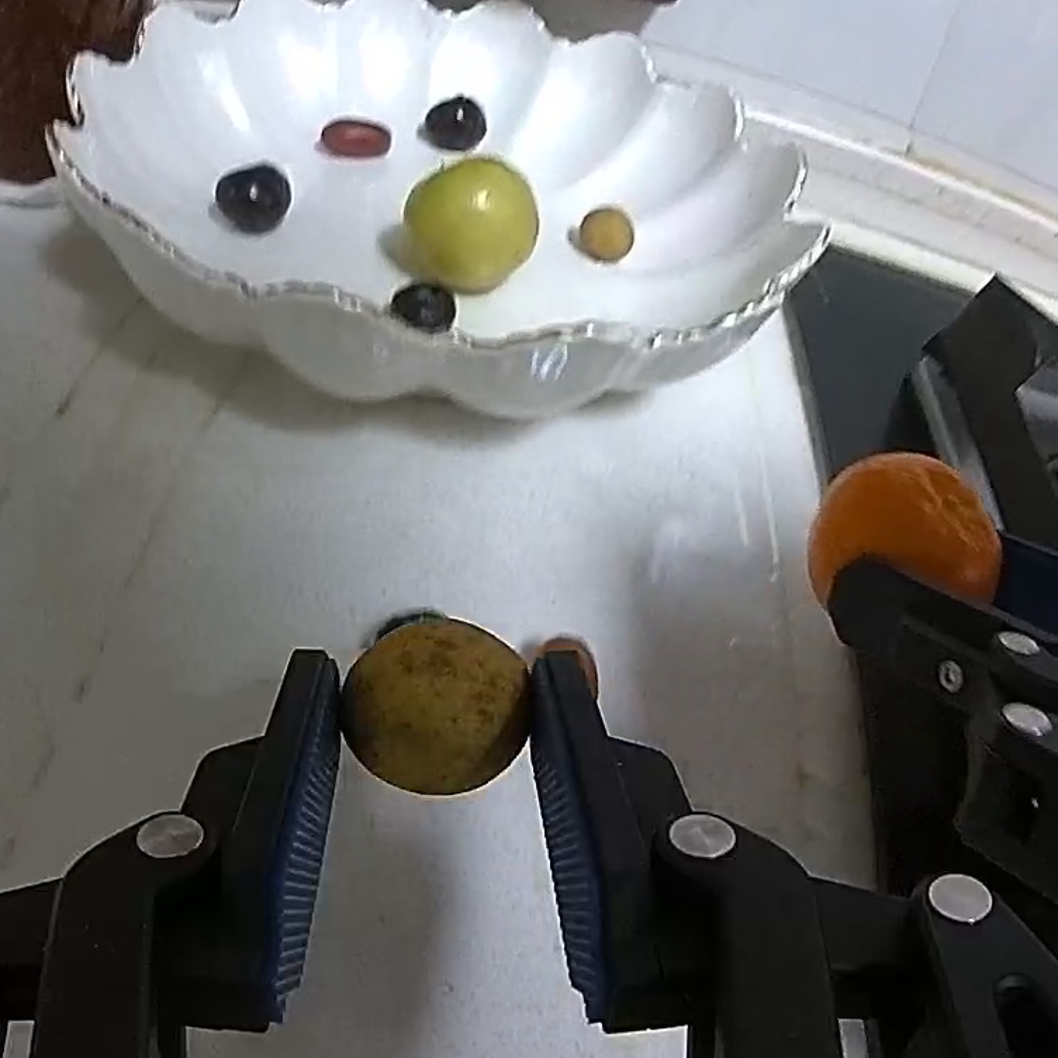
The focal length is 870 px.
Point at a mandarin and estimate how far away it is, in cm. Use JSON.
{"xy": [906, 526], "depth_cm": 15.8}
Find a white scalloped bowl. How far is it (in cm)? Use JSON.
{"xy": [591, 355], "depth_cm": 21.7}
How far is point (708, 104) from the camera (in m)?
0.357
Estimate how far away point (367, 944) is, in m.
0.167
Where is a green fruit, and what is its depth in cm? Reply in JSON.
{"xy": [467, 227], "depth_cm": 29.0}
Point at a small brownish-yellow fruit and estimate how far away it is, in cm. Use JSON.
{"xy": [438, 704], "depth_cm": 11.1}
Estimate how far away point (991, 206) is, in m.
0.412
